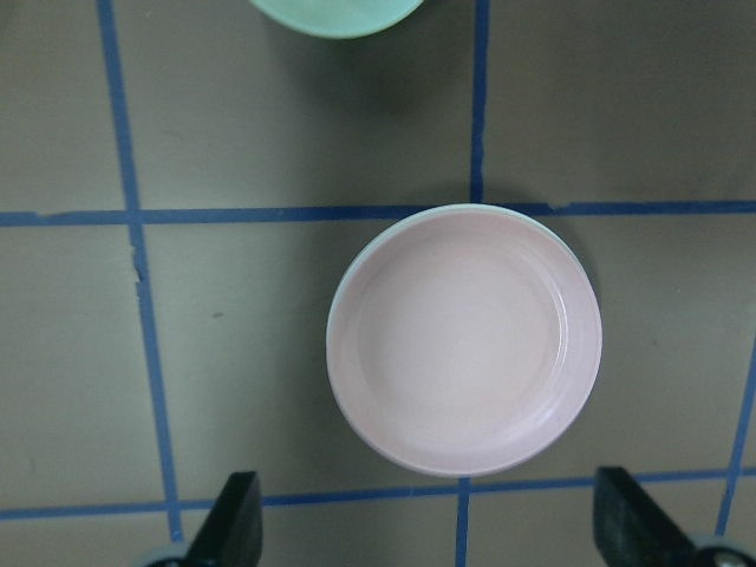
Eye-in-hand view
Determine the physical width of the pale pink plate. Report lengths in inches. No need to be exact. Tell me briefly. About 8 inches, judging by the image.
